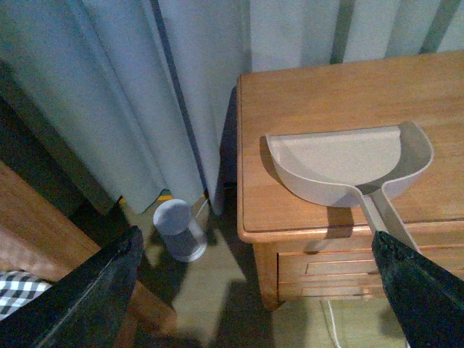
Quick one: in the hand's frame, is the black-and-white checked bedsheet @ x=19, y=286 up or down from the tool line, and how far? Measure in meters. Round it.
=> You'd move 0.26 meters down.
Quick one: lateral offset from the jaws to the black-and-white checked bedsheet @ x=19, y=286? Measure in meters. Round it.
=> Close to 0.30 meters left.
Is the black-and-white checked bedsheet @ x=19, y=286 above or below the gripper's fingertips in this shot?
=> The black-and-white checked bedsheet @ x=19, y=286 appears below the gripper's fingertips in the shot.
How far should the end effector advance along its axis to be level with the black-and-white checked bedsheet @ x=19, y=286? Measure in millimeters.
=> Estimated 189 millimeters.
